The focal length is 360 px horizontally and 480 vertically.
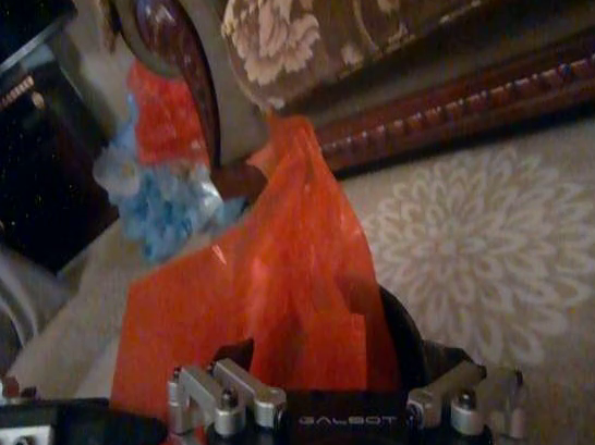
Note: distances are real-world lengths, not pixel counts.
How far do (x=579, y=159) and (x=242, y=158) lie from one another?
29.67 inches

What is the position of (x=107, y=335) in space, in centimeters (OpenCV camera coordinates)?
(-60.9, 27.4, 116.2)

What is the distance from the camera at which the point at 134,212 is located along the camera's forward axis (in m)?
1.293

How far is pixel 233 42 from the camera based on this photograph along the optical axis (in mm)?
720

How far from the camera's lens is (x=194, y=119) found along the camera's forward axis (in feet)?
3.672

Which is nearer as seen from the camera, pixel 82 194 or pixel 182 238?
pixel 182 238

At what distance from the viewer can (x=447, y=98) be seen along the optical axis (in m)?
0.660

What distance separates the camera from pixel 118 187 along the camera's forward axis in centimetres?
125.9

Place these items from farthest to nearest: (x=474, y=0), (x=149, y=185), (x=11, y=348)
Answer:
1. (x=11, y=348)
2. (x=149, y=185)
3. (x=474, y=0)

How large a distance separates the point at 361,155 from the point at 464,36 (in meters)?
0.281

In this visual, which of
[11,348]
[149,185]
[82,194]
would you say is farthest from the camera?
[82,194]

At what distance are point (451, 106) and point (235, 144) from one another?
0.546 meters

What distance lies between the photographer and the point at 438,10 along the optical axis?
0.515 meters

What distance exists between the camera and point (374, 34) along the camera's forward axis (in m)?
0.574

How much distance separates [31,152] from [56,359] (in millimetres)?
1108

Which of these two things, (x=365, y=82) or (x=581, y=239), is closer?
(x=581, y=239)

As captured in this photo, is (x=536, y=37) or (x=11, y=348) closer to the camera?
(x=536, y=37)

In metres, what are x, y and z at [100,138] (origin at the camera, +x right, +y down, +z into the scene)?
(-1.164, -0.372, 2.169)

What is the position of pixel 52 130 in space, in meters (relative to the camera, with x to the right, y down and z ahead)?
(-1.315, -0.373, 1.980)

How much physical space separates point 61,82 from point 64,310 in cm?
107.0

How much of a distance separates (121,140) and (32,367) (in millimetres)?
703

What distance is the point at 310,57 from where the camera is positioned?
2.117ft

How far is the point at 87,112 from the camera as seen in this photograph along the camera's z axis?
2150 millimetres
